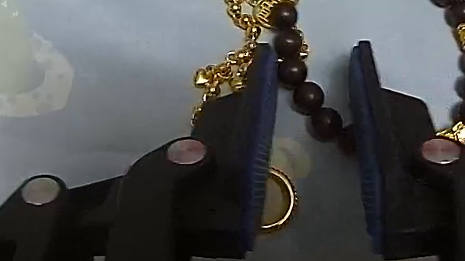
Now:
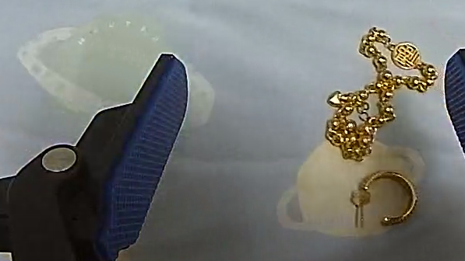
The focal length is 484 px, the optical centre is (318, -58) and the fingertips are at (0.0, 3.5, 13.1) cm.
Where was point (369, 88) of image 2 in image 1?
[231, 58]
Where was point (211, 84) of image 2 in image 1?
[70, 63]
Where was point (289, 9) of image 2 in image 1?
out of view
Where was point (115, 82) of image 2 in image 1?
out of view
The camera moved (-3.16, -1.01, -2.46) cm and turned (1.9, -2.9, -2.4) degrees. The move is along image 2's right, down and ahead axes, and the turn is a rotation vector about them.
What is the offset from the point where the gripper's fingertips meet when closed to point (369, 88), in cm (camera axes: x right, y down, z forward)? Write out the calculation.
Match in image 1: (231, 58)
Lens distortion: small
With the camera's turn undone = (231, 58) rotated by (-1.9, 2.9, 2.4) degrees = (250, 71)
Parallax in x = 250 - 369 = -119 px
Pixels from centre = 250 - 318 = -68 px
Depth = (focal length * move right - pixels from centre * move ahead) / parallax = (484 * (-3.16) - (-68) * (-2.46)) / (-119) = (-1529.44 - 167.28) / (-119) = -1696.72 / (-119) = 14.3 cm
Right of the camera: about 1.6 cm
Down from the camera: about 4.5 cm
From the fingertips = (right, down, depth) - fingertips = (1.6, 4.5, 14.3) - (0.0, 3.5, 13.1) = (1.6, 1.0, 1.2) cm
Between the fingers? maybe
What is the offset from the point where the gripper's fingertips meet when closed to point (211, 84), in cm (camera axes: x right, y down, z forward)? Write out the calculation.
Match in image 1: (70, 63)
Lens distortion: too large to triangulate
Depth: about 14.7 cm
Right of the camera: about -3.4 cm
Down from the camera: about 4.5 cm
From the fingertips = (right, down, depth) - fingertips = (-3.4, 4.5, 14.7) - (0.0, 3.5, 13.1) = (-3.4, 1.0, 1.6) cm
Between the fingers? maybe
